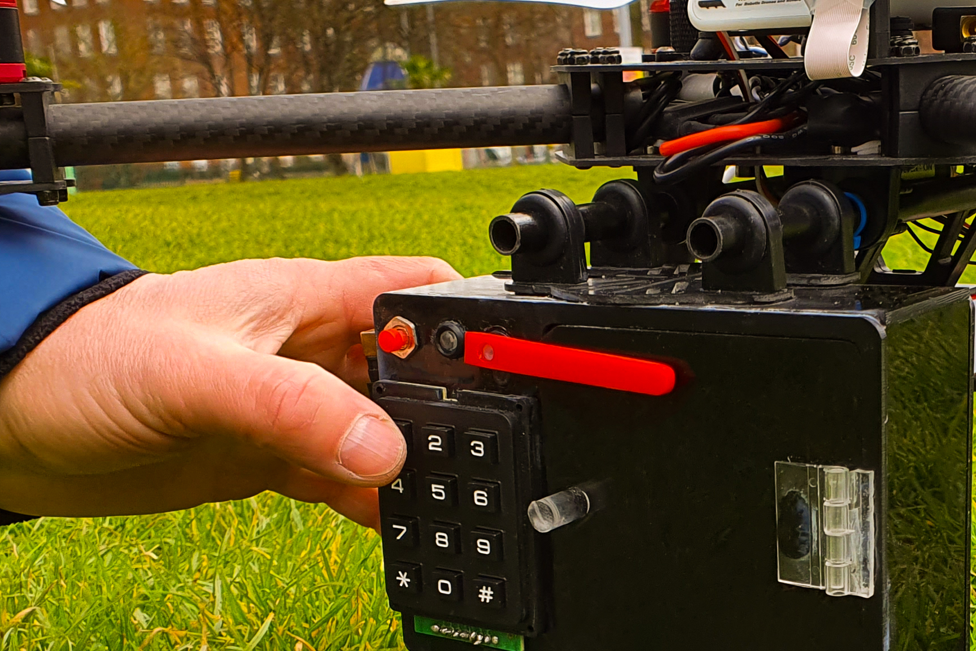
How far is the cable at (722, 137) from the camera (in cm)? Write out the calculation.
Edge pixels: (657, 150), (803, 116)
Physical span ~ 4.1 cm
Span in pixels = sqrt((803 - 657)**2 + (150 - 116)**2) = 150 px
Focal length ~ 1710 px
Depth = focal length * physical span / span in pixels = 1710 * 4.1 / 150 = 46.7 cm
